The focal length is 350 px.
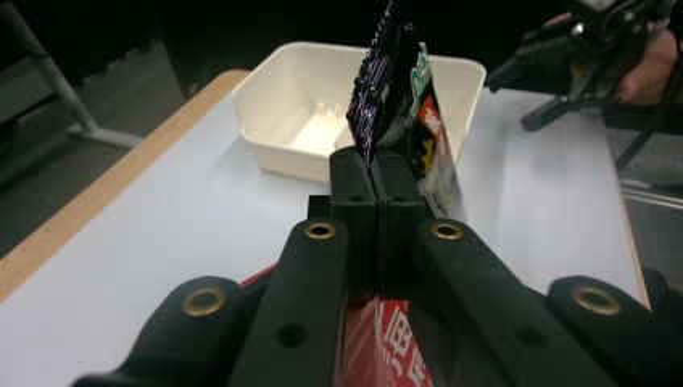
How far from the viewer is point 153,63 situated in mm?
2238

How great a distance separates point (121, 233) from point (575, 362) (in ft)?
1.326

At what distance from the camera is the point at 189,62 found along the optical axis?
1.480 m

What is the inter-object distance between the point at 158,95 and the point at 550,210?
81.96 inches

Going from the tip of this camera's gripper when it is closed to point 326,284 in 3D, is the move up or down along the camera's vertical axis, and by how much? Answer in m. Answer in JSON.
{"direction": "down", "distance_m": 0.021}

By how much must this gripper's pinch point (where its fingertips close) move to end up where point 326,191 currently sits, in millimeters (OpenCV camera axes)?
(-22, 2, 275)

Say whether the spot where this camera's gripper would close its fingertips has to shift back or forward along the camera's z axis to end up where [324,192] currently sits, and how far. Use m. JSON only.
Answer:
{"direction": "forward", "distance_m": 0.272}

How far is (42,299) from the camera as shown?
0.307m

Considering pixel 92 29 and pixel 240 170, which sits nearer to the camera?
pixel 240 170

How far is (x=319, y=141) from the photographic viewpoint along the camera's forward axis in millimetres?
430

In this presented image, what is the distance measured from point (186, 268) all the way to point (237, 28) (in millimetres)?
1281

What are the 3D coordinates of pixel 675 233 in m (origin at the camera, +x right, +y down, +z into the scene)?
(0.990, 0.116, 1.030)

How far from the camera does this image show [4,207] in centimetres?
135.7

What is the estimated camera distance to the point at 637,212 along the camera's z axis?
1.097 metres

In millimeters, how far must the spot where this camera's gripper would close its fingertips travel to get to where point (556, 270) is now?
272

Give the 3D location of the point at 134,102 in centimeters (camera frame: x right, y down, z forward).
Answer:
(-113.3, -50.0, 189.9)

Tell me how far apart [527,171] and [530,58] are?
4.97 inches

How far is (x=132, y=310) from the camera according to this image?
0.966 feet

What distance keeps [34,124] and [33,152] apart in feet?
0.883

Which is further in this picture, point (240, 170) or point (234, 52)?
point (234, 52)

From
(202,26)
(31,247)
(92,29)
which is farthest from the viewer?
(92,29)

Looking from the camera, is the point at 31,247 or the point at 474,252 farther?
the point at 31,247

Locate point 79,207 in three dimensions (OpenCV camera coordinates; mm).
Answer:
(-300, 15, 398)

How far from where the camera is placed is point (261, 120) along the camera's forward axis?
0.394 metres

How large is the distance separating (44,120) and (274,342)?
2366 millimetres

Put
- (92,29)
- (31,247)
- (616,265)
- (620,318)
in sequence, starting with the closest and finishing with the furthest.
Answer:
(620,318) → (616,265) → (31,247) → (92,29)

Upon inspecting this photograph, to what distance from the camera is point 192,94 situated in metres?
1.528
